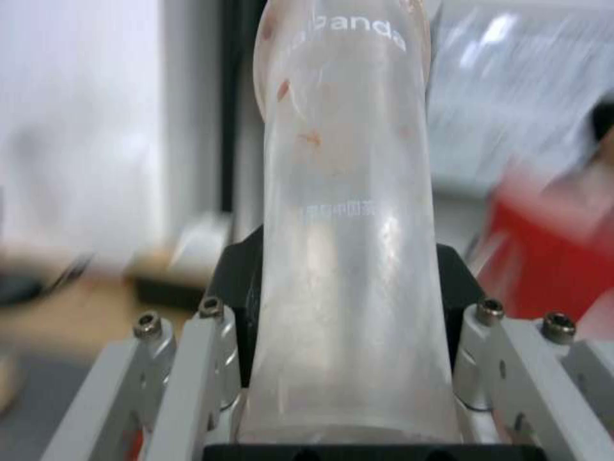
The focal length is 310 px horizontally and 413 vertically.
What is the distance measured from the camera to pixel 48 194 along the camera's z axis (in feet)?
2.461

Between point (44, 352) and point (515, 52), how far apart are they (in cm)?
269.3

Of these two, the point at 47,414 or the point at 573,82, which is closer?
the point at 47,414

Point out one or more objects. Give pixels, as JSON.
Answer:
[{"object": "cup", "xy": [345, 223]}]

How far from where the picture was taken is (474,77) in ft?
7.217

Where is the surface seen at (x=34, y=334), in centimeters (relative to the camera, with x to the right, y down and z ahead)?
(-47.5, 13.5, 53.4)

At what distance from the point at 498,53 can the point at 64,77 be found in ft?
8.068

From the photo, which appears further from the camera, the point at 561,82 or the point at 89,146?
the point at 561,82

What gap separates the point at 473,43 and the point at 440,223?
1041 mm

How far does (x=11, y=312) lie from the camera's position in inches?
22.88

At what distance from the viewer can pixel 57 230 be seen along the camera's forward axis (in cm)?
76.5

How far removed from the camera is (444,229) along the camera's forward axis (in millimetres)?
2639

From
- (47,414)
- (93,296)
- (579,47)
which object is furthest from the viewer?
(579,47)

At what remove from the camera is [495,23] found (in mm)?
2124

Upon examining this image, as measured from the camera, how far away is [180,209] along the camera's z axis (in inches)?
29.73

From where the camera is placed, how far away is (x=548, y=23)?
81.74 inches

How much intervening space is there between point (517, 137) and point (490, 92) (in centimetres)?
32.1

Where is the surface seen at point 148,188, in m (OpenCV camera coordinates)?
(-0.345, -0.067, 0.663)
